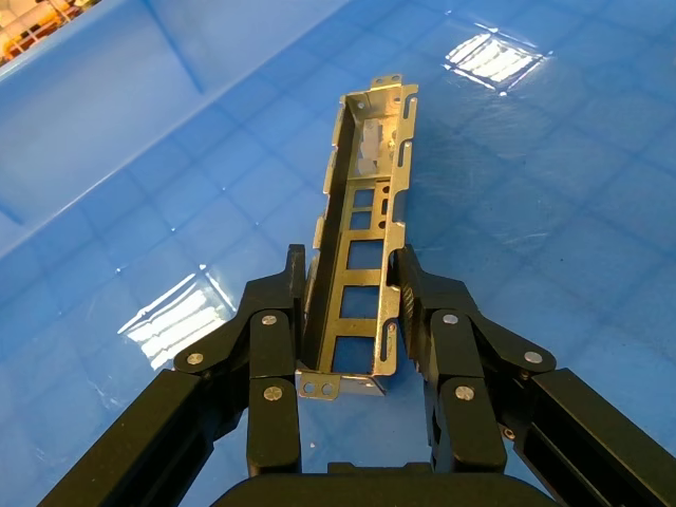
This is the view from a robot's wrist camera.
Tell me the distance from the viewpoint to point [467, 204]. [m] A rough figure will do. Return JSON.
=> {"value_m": 0.27}
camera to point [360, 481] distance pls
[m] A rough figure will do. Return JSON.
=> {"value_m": 0.07}
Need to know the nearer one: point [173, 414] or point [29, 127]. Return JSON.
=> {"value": "point [173, 414]"}
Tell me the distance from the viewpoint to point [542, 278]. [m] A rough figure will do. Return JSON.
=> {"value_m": 0.24}
